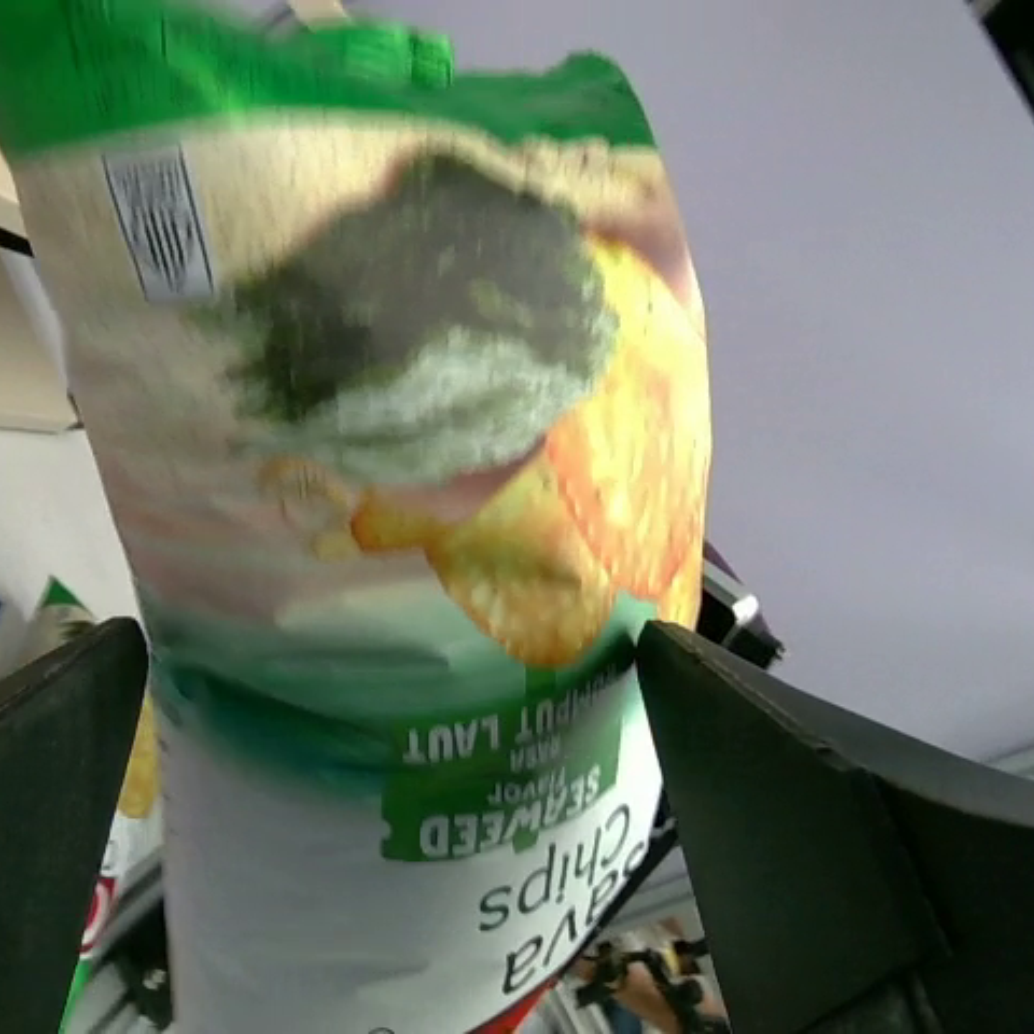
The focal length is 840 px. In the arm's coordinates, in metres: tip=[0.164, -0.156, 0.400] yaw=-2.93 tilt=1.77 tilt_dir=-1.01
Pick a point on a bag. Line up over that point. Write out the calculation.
Bag: at (375, 296)
Going straight down, the gripper lands at: (395, 634)
Error right in the image ≈ -0.053 m
Error up in the image ≈ -0.010 m, after correcting for the viewing angle (in raw pixels, the point is above the landing spot)
Image right, in the arm's axes = (cos(yaw), sin(yaw)) = (cos(-2.93), sin(-2.93)) = (-0.978, -0.210)
Image up, in the arm's axes = (-sin(yaw), cos(yaw)) = (0.210, -0.978)
Move = error right × image right + error up × image up = -0.053 × (-0.978, -0.210) + (-0.010) × (0.210, -0.978) = (0.050, 0.021) m
Goal = tip + move = (0.164, -0.156) + (0.050, 0.021) = (0.214, -0.135) m
Length of the move = √(0.050² + 0.021²) = 0.054 m
Lined up already (within 0.02 m)? 0.054 ≥ 0.02, so no
